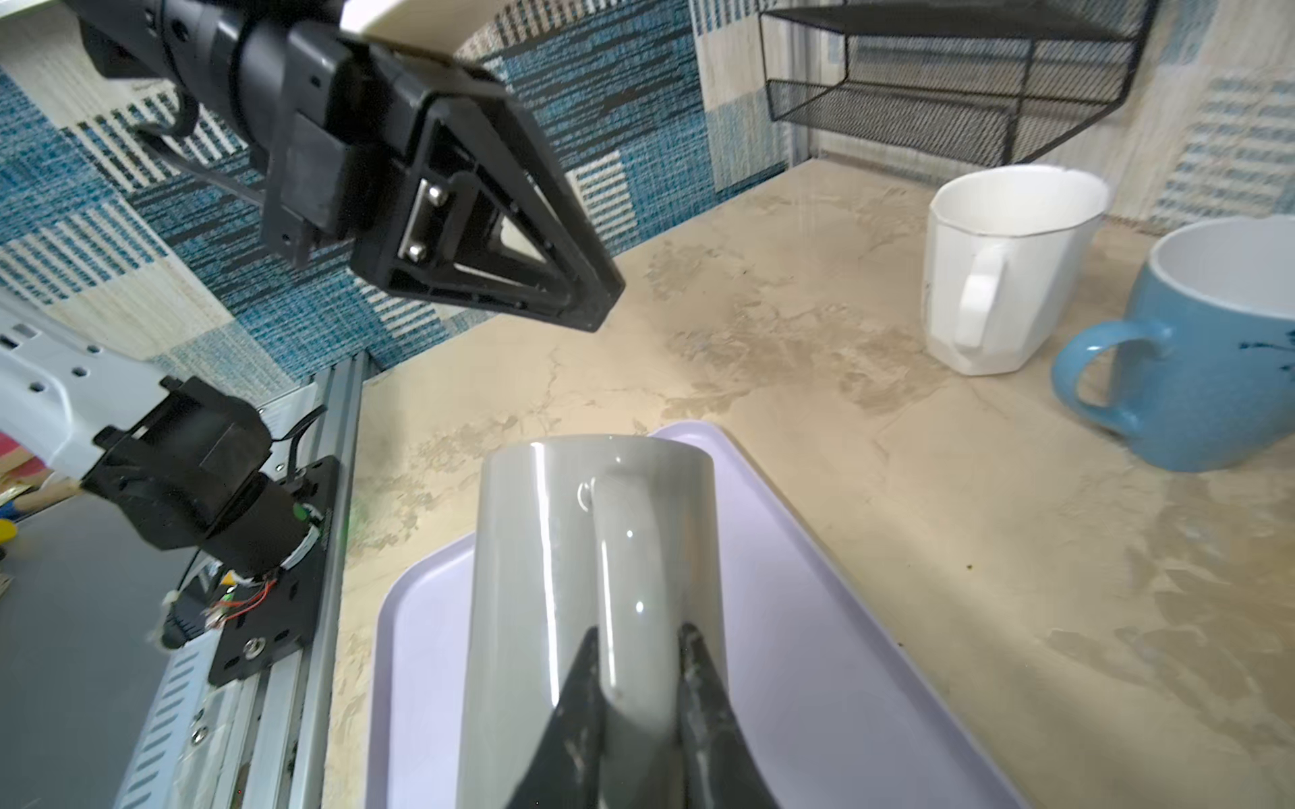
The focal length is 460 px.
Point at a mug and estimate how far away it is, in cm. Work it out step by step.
Position in the image: (1171, 416)
Opposite edges: (1173, 232), (1173, 470)
Size in the image = 470 - 232 = 238 px
True size ~ 11.8 cm
Depth = focal length * true size / size in the image = 460 * 11.8 / 238 = 22.8 cm
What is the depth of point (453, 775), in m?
0.243
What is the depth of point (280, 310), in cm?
58.7
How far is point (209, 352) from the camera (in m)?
0.579
